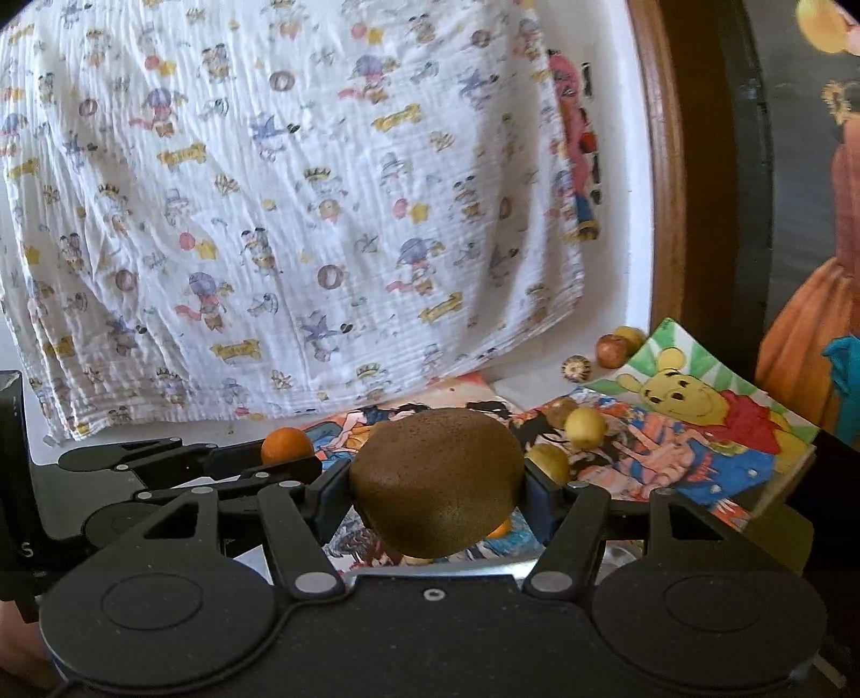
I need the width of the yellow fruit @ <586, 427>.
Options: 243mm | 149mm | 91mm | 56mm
56mm
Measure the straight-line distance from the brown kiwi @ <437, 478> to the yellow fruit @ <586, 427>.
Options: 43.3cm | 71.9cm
43.3cm
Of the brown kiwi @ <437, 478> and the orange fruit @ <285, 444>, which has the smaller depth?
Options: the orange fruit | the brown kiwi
the brown kiwi
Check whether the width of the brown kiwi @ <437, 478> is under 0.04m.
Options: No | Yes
No
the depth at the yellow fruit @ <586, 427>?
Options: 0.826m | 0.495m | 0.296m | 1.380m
0.495m
